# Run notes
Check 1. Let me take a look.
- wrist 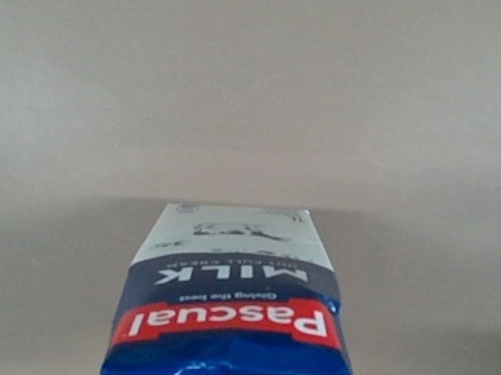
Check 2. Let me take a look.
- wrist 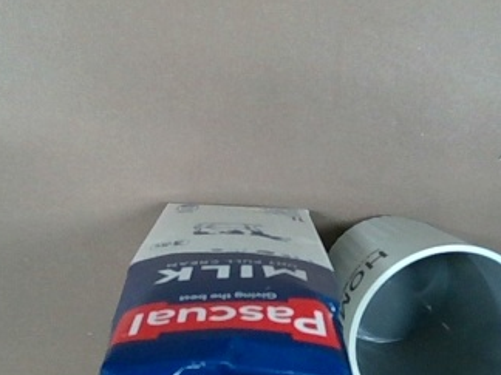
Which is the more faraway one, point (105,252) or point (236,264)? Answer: point (105,252)
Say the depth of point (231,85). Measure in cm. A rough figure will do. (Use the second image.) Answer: about 31 cm
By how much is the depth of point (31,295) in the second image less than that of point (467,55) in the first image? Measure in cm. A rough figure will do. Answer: 6 cm
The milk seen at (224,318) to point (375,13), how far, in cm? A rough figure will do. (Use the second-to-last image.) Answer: about 29 cm
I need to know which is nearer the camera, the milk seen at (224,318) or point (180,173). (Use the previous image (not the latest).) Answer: the milk seen at (224,318)
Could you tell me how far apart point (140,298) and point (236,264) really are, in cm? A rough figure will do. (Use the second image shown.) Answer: about 3 cm
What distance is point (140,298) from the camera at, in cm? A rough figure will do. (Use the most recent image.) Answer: about 16 cm
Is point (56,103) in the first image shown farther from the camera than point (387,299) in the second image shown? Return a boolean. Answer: true
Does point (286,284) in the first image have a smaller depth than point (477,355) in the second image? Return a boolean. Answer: true
